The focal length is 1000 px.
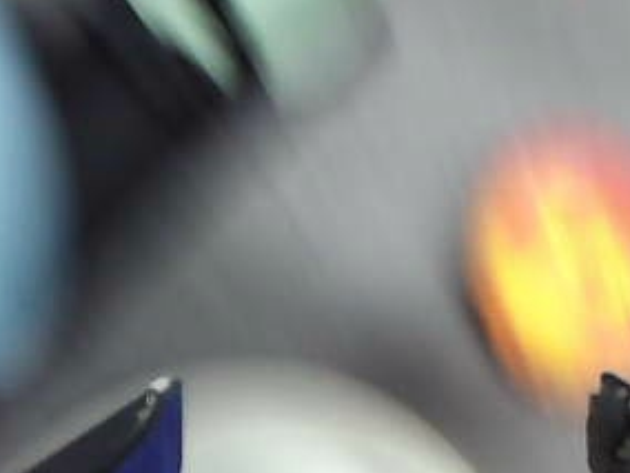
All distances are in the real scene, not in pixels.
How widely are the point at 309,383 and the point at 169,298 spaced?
0.236 ft

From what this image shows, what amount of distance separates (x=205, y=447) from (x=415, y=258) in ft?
0.362

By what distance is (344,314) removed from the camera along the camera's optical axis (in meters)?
0.402

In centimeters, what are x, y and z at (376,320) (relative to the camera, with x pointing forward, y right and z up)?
(39.8, 2.4, -3.3)

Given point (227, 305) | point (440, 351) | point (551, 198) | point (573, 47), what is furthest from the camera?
point (573, 47)

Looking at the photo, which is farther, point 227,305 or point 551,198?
point 227,305

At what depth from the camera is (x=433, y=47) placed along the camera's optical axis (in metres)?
0.458

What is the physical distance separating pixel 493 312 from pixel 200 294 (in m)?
0.138

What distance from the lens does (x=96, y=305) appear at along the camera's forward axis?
1.385ft

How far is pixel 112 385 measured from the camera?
40.7 cm

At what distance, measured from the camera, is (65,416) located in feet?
1.326

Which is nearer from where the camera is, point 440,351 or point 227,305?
point 440,351

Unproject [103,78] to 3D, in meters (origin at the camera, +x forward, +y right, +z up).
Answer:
(0.467, -0.096, 0.072)

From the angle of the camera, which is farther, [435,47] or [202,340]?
[435,47]

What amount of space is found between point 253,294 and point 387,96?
0.110 metres

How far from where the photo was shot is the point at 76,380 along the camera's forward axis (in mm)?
411

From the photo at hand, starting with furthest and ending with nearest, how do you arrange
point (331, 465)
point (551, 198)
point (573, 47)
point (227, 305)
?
1. point (573, 47)
2. point (227, 305)
3. point (331, 465)
4. point (551, 198)

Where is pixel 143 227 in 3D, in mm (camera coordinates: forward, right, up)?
(428, -72, 4)

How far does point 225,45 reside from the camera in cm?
43.0

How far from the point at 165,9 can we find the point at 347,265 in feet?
0.448

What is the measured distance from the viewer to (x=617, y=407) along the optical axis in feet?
0.352

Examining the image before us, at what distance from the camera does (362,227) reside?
420 millimetres

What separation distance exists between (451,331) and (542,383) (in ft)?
0.203
